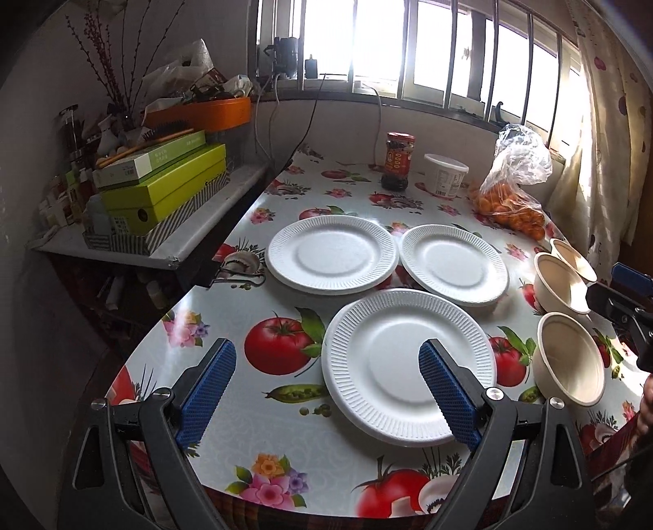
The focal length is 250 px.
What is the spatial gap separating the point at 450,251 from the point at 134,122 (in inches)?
32.44

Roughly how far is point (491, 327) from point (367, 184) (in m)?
0.434

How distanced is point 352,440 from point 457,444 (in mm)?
92

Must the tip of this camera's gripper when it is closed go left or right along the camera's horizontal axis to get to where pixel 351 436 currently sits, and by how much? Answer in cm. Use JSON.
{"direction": "right", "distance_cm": 2.2}

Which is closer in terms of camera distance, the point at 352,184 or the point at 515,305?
the point at 515,305

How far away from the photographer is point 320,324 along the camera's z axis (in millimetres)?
255

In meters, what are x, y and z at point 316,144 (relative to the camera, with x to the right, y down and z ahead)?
(-0.024, -0.379, 0.666)

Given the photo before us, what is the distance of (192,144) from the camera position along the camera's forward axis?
436mm

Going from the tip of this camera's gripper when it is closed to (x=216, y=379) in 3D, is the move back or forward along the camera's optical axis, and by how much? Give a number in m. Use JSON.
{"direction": "back", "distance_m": 0.041}

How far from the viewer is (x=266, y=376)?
0.207 m

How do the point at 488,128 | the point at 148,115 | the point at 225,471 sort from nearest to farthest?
the point at 225,471, the point at 148,115, the point at 488,128

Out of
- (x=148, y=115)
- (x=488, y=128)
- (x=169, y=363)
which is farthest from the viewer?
(x=488, y=128)

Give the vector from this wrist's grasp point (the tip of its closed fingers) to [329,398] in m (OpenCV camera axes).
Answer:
(0.005, 0.071, 0.064)

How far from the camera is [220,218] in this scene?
462 millimetres

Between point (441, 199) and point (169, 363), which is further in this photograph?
point (441, 199)

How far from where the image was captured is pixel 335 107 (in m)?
0.585

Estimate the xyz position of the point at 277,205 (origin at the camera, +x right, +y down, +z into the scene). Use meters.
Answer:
(-0.089, -0.128, 0.456)

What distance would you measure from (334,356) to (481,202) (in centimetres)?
50.0

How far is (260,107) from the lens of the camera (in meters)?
0.589

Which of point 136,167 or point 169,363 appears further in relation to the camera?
point 136,167

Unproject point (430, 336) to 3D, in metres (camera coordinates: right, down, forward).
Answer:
(0.111, 0.066, 0.241)

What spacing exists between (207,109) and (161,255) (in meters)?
0.365

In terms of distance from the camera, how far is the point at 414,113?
565mm

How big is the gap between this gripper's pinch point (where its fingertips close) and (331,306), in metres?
0.144

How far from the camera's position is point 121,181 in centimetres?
30.8

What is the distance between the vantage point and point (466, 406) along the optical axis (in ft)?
0.212

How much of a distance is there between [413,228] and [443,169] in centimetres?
24.8
